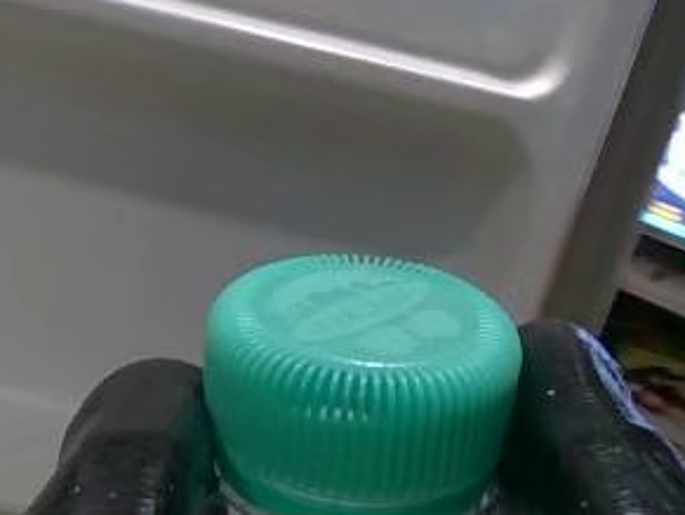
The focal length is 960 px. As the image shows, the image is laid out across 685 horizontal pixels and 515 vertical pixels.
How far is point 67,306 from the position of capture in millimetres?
395

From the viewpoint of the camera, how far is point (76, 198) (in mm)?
378

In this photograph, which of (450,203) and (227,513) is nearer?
(227,513)

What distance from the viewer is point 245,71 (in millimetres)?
346

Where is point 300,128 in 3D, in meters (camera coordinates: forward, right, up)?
(0.349, -0.016, 0.046)

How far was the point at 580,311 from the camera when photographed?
0.381 m

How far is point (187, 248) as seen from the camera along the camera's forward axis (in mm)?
379

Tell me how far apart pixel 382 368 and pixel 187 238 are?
1.004 ft

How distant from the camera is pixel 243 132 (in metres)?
0.355

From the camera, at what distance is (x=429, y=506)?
0.082 meters

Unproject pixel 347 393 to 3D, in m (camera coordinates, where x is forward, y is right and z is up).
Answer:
(0.078, 0.000, -0.011)

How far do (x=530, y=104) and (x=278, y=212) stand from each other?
0.113 meters

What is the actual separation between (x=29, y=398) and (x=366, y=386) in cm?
36.5

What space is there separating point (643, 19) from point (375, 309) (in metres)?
0.214

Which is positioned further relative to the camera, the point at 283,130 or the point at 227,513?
the point at 283,130

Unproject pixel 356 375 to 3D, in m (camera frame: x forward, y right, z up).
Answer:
(0.078, 0.001, -0.010)

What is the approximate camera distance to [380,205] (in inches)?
13.98

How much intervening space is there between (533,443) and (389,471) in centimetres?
1.3

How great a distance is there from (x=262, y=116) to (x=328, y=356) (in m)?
0.279

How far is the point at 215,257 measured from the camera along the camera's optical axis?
379 mm
